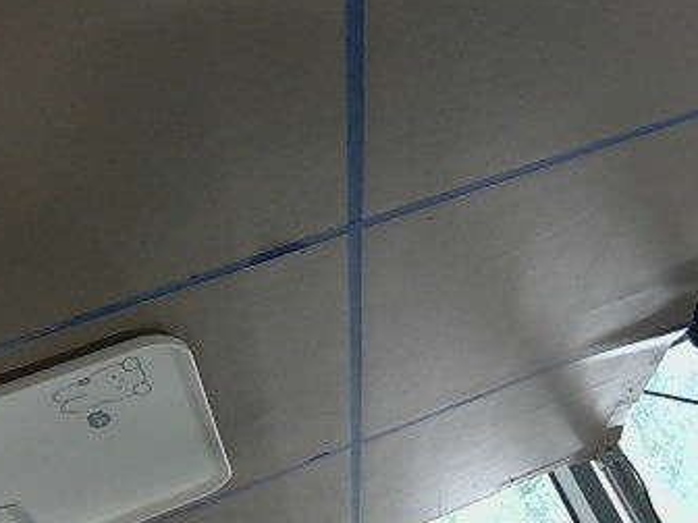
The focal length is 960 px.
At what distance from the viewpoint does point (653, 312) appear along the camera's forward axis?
3.305 feet

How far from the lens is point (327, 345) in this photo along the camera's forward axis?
77.9cm

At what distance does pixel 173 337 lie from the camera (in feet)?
2.21

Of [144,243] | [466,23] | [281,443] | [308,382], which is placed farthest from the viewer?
[281,443]

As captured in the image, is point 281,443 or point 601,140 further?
point 281,443

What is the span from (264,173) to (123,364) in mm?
197

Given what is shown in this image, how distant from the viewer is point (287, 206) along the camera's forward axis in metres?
0.60

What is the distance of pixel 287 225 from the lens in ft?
2.02

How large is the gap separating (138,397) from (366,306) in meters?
0.18

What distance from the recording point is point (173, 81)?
0.48 meters

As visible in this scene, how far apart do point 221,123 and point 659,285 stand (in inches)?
23.05

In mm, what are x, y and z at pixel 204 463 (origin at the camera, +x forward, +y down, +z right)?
(871, 181, -129)

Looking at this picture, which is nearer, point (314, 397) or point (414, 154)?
point (414, 154)

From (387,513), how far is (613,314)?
43.0cm

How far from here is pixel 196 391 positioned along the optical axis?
74.3 cm

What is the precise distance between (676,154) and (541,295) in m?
0.19

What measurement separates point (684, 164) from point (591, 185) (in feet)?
0.30

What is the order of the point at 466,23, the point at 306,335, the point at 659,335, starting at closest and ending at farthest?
the point at 466,23, the point at 306,335, the point at 659,335

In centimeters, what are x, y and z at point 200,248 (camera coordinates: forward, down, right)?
(60.1, -0.9, -9.2)

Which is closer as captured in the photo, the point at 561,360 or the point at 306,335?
the point at 306,335

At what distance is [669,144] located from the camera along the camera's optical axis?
723 millimetres

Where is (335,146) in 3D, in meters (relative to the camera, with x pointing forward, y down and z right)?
(0.569, -0.068, -0.008)

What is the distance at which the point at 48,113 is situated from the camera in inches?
18.24
